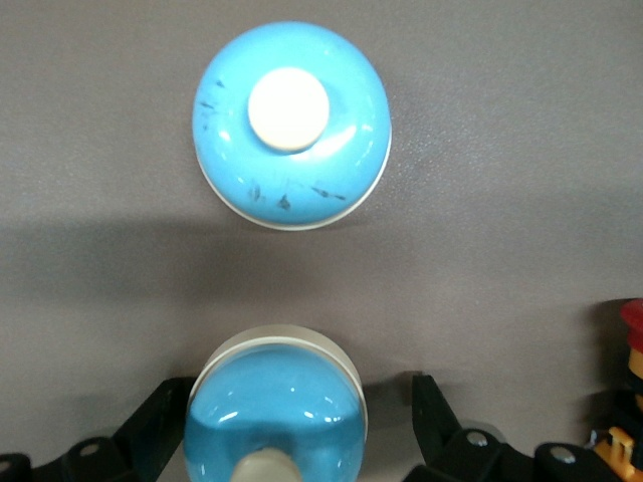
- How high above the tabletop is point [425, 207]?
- Its height is 0.0 centimeters.
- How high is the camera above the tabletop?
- The camera is at 13.7 centimeters.
